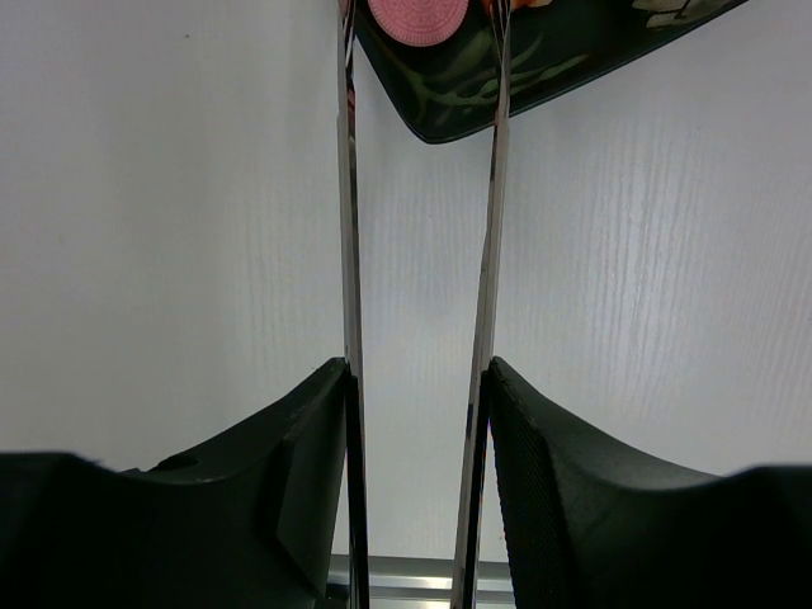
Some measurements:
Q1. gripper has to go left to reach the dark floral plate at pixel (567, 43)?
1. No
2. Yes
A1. 1

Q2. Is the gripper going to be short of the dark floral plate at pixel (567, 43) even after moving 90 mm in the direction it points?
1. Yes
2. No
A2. 1

